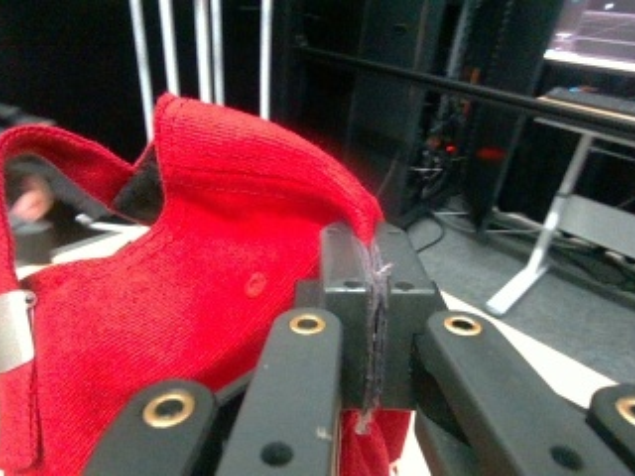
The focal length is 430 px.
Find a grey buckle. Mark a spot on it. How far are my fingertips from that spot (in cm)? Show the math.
Where the fingertips would meet: at (350, 262), depth ≈ 11.2 cm
Grey buckle: at (8, 330), depth ≈ 9.7 cm
Ahead = object depth − fingertip depth = 9.7 − 11.2 = -1.5 cm
Right of the fingertips ≈ -7.8 cm
Down from the fingertips ≈ 1.4 cm
Distance = √(ahead² + right² + down²) = √((-1.5)² + (-7.8)² + 1.4²) = 8.1 cm
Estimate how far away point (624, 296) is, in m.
1.77
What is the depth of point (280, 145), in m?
0.11
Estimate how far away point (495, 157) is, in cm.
176.7
